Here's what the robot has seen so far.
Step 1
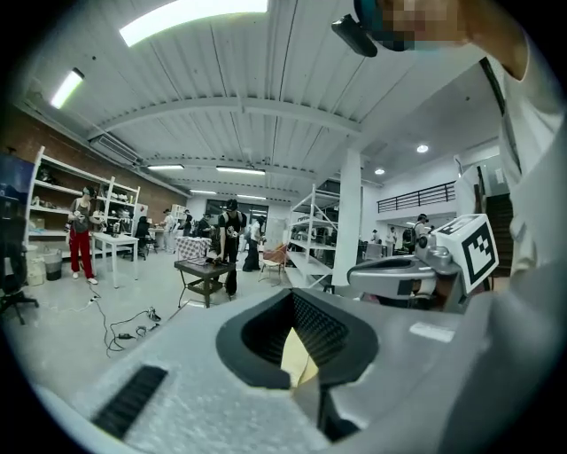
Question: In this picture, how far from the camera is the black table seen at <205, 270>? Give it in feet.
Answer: ~4.6 feet

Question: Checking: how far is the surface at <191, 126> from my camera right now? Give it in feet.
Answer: ~6.1 feet

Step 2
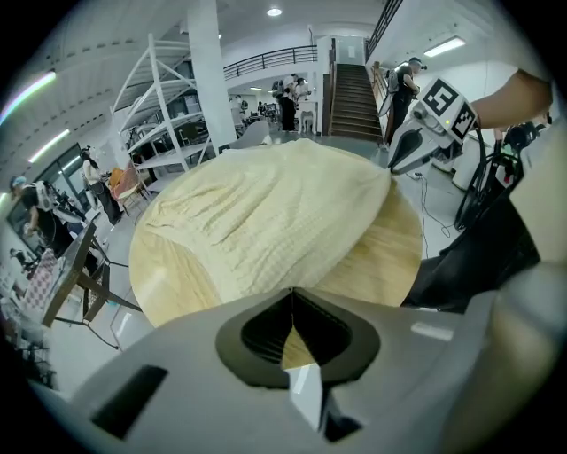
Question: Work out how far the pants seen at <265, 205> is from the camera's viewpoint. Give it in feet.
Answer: ~0.6 feet

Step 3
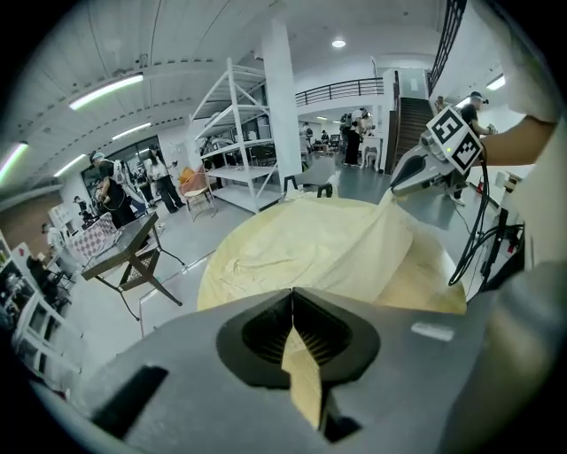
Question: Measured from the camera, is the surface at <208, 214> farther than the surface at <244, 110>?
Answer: Yes

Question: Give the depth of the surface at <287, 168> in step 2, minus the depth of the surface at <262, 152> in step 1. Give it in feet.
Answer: -8.4 feet

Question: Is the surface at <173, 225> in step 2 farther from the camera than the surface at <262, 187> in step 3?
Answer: No

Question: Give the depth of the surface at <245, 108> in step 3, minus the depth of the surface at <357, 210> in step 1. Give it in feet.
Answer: -2.2 feet

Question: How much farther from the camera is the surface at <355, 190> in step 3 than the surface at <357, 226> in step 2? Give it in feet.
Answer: 6.0 feet

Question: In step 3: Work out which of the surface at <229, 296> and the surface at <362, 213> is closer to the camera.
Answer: The surface at <229, 296>

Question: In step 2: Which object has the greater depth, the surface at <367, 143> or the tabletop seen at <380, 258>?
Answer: The surface at <367, 143>

